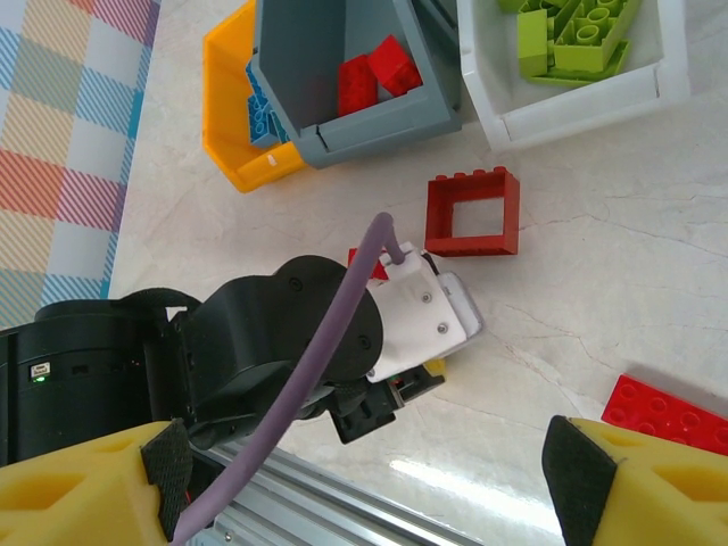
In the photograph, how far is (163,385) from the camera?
0.194m

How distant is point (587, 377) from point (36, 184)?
2.594 ft

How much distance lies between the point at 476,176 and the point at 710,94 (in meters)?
0.151

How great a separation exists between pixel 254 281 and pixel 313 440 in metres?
0.312

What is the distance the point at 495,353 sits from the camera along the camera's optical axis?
34.0 centimetres

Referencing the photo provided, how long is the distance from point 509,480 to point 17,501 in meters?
0.323

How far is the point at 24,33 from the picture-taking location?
667 millimetres

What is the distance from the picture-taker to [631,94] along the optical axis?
27.2 centimetres

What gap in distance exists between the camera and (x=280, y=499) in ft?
1.479

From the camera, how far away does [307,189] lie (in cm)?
48.4

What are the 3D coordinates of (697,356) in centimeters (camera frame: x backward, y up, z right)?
(-26.7, -4.9, 20.4)

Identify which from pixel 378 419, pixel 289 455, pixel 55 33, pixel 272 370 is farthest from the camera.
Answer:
pixel 55 33

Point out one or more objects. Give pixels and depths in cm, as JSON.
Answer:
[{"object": "red frame brick", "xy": [472, 213], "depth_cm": 36.5}]

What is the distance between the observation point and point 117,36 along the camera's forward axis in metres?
0.774

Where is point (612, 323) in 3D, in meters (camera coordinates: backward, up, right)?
(-0.296, -0.033, 0.169)

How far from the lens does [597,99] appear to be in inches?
11.06

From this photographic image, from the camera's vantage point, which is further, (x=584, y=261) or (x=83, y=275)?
(x=83, y=275)
